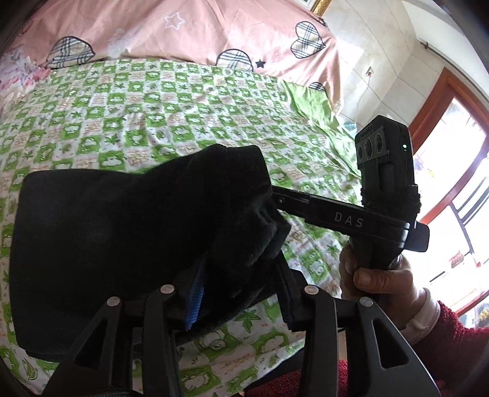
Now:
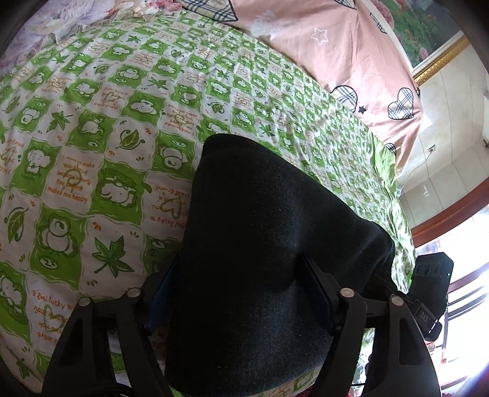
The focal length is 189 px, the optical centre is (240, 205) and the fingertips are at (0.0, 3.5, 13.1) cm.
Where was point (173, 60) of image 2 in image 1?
[39, 128]
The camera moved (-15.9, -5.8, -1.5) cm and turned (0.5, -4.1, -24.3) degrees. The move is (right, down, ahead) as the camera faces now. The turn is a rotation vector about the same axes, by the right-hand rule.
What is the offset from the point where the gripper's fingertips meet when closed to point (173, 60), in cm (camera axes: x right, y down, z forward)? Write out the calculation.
Match in image 1: (39, 128)
Lens distortion: too large to triangulate
Estimated depth ≈ 19.7 cm
Right of the camera ≈ -9.5 cm
Down from the camera ≈ -20.5 cm
From the fingertips = (right, down, depth) − fingertips = (-9.5, -20.5, 19.7) − (0.0, 3.5, 13.1) = (-9.5, -24.0, 6.6) cm
Would the fingertips close on that exact spot? no
